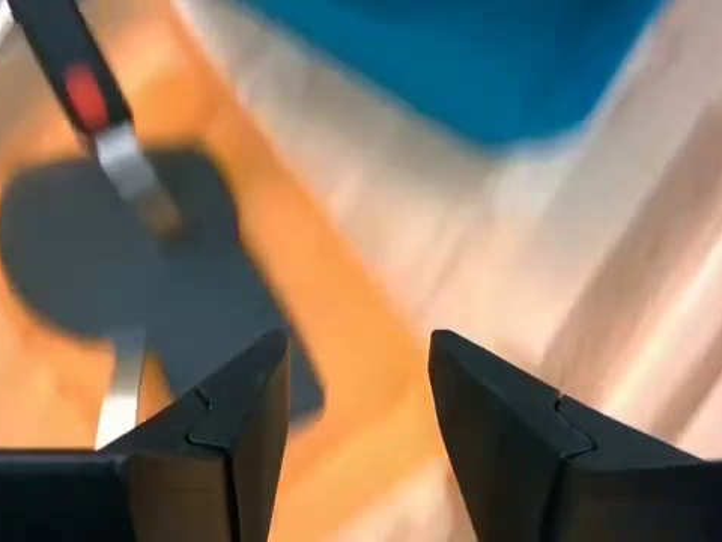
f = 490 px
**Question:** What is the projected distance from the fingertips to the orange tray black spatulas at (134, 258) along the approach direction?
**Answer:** 185 millimetres

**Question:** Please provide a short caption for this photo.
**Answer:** Gripper above dark utensils on an orange surface

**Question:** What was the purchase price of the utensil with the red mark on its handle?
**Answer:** The price of the utensil cannot be determined from the photo.

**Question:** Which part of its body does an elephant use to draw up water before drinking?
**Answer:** An elephant uses its trunk to draw up water before drinking.

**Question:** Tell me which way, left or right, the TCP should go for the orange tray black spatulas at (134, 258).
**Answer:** left

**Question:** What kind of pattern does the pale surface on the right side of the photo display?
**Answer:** Blurry, wood-like streaks

